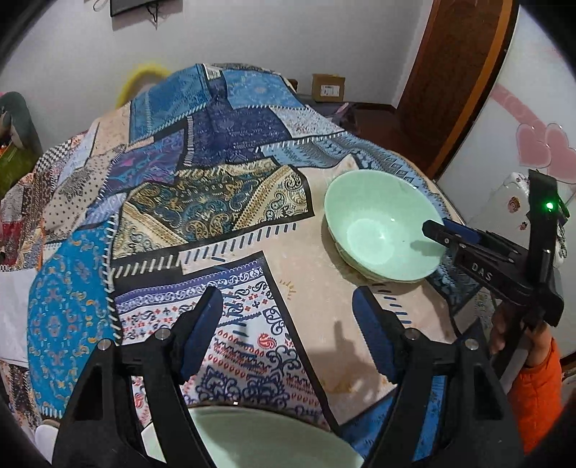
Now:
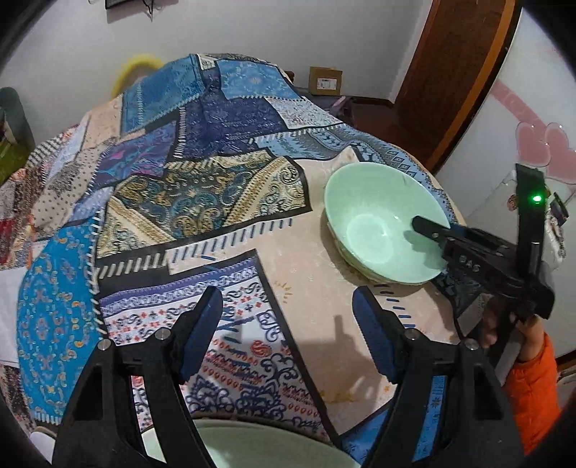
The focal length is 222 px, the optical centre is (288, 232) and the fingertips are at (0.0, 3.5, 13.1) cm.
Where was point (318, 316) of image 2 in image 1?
[319, 312]
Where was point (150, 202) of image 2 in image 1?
[163, 207]
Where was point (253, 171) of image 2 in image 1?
[259, 179]
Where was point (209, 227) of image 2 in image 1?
[219, 231]
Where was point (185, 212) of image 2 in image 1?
[197, 217]
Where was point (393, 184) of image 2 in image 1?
[391, 189]
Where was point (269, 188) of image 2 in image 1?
[274, 195]
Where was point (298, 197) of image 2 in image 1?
[301, 203]
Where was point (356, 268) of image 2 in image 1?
[355, 268]
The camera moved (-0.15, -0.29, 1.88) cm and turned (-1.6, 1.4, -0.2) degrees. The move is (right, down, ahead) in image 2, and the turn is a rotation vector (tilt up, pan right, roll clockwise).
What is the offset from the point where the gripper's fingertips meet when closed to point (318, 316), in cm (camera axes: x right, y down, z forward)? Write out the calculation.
Same point in image 1: (319, 312)
Lens distortion: small
Without the rotation = (319, 312) rotated by (1.6, -1.4, 0.2) degrees = (313, 305)
Shift in y = 305 − 316 = -11 px
Pixels from centre = 305 − 232 = 73 px
Depth = (focal length × move down − pixels from centre × move ahead) / shift = (222 × (-0.29) − 73 × 1.88) / (-11) = (-64.38 − 137.24) / (-11) = -201.62 / (-11) = 18.3 cm
Right of the camera ≈ 2.5 cm
Down from the camera ≈ 7.3 cm
From the fingertips = (right, down, depth) − fingertips = (2.5, 7.3, 18.3) − (0.0, 3.5, 13.1) = (2.5, 3.8, 5.2) cm
If I closed now, would that point be between the fingertips? no
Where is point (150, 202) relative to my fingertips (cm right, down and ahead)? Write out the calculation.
Same point in image 1: (163, 207)
Lens distortion: too large to triangulate
Depth by eye ≈ 19.9 cm
Right of the camera ≈ -14.6 cm
Down from the camera ≈ -3.2 cm
From the fingertips = (right, down, depth) − fingertips = (-14.6, -3.2, 19.9) − (0.0, 3.5, 13.1) = (-14.6, -6.7, 6.8) cm
If I closed now, would that point be between the fingertips? no
